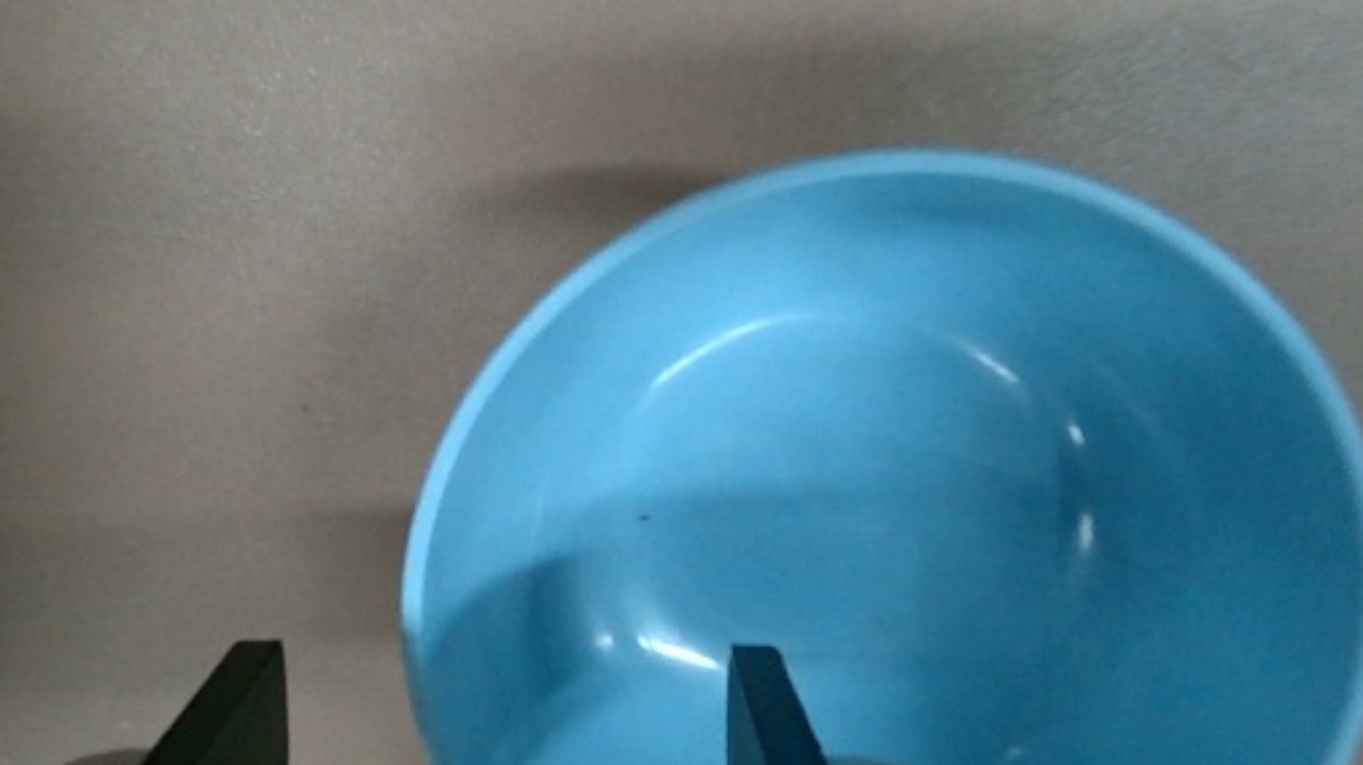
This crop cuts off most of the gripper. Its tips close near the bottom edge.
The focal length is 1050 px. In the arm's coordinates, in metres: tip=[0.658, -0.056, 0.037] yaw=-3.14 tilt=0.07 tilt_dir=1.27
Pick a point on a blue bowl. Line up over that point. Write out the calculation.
Blue bowl: at (952, 429)
Where the gripper would land: (503, 729)
Offset right in the picture ≈ 0.079 m
Offset up in the picture ≈ 0.039 m
Picture right, in the arm's axes = (cos(yaw), sin(yaw)) = (cos(-3.14), sin(-3.14)) = (-1.000, -0.002)
Picture up, in the arm's axes = (-sin(yaw), cos(yaw)) = (0.002, -1.000)
Move = offset right · picture right + offset up · picture up = 0.079 · (-1.000, -0.002) + 0.039 · (0.002, -1.000) = (-0.079, -0.039) m
Target = tip + move = (0.658, -0.056) + (-0.079, -0.039) = (0.579, -0.095) m
Distance to move = √((-0.079)² + (-0.039)²) = 0.088 m
Lined up before moving (within 0.02 m)? 0.088 ≥ 0.02, so no
